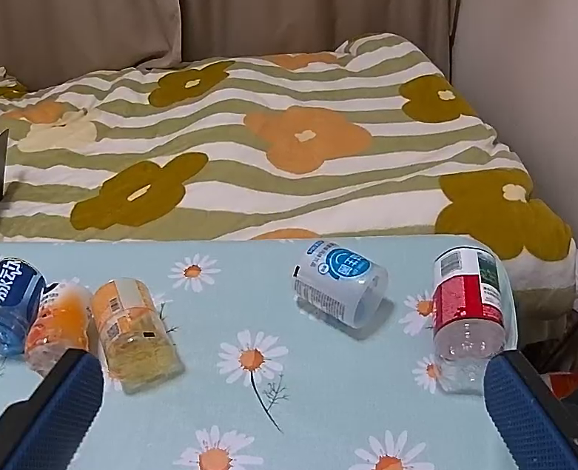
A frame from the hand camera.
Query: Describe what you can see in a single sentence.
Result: Several clear plastic containers with colourful labels lie on a light blue daisy-patterned surface, with a bed in a flowery, wavy-striped cover behind it.
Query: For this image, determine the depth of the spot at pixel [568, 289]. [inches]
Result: 24.4 inches from the camera.
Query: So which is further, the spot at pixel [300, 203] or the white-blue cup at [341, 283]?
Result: The spot at pixel [300, 203] is deeper.
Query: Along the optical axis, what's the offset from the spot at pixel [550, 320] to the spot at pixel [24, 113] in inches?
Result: 20.0 inches more distance.
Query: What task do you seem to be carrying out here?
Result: Picking up or sorting plastic containers
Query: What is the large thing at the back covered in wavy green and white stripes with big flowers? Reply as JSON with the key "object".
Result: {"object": "bed"}
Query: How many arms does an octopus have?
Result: An octopus has eight arms.
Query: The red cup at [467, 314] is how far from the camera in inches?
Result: I'd estimate 13.8 inches.
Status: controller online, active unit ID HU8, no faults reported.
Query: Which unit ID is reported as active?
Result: HU8
